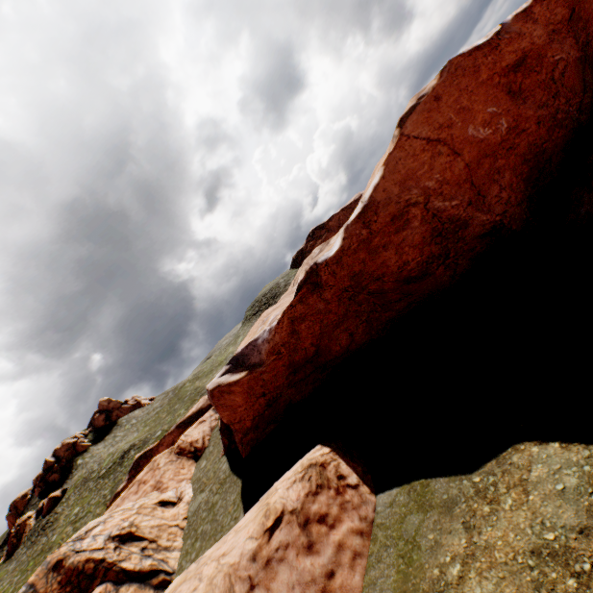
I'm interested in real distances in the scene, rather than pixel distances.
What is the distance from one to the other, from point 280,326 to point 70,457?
6583 centimetres

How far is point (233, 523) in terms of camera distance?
55.7 feet

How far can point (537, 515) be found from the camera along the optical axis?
7.53 meters

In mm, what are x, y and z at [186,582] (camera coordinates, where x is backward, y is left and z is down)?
(-11496, 4152, 10838)

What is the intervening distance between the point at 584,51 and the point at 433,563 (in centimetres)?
2679

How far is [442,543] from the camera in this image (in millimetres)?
8609

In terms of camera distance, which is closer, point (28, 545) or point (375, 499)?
point (375, 499)

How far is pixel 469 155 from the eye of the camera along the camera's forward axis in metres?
15.3

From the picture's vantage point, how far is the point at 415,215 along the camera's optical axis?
15165 mm

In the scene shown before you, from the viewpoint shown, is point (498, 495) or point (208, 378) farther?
point (208, 378)

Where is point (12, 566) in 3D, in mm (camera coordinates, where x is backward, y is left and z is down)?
(-42473, 39900, 37995)

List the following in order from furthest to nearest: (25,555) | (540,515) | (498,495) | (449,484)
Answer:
(25,555) > (449,484) > (498,495) > (540,515)

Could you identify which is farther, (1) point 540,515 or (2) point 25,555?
(2) point 25,555

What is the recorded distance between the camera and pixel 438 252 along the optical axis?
16374 mm

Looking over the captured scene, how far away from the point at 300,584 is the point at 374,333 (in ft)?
42.2

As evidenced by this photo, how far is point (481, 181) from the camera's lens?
1570 cm

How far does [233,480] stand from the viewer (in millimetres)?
20693

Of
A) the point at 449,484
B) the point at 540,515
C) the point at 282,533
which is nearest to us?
the point at 540,515

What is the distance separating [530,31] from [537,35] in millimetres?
486

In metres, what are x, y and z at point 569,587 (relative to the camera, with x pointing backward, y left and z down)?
(-6.30, -5.57, 5.95)

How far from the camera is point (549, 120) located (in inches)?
642

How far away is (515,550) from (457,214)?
522 inches

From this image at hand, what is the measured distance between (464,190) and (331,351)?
11.5 m
